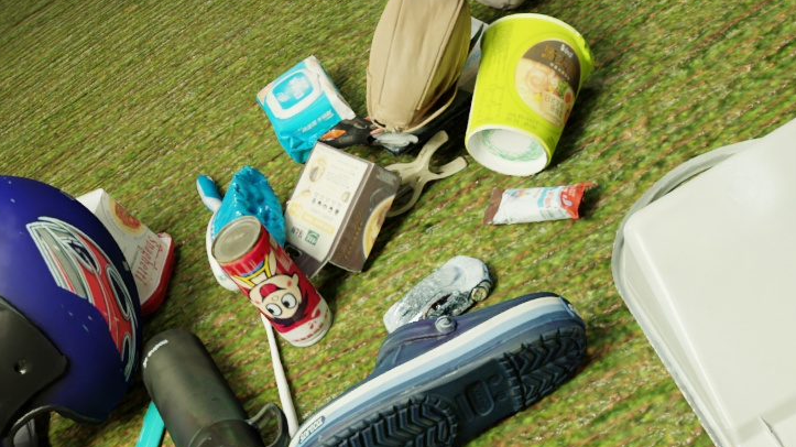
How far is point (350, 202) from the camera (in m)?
0.974
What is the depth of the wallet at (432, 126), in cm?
104.1
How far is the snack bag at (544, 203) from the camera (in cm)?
89.9
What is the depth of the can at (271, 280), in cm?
92.5
